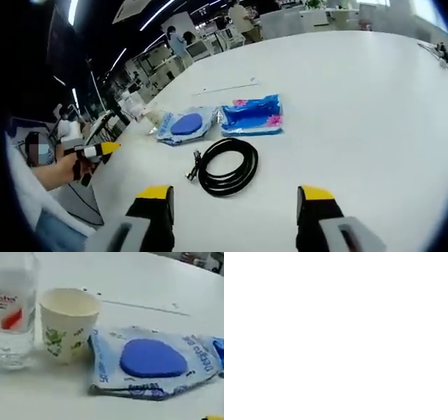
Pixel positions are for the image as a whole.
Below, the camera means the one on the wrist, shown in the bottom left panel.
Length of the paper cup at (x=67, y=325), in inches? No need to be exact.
4
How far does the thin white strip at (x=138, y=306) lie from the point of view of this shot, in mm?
451
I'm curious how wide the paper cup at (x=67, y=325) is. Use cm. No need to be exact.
6
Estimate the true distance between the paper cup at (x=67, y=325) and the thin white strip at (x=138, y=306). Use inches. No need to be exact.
10
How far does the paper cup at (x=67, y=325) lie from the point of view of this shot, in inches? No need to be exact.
9
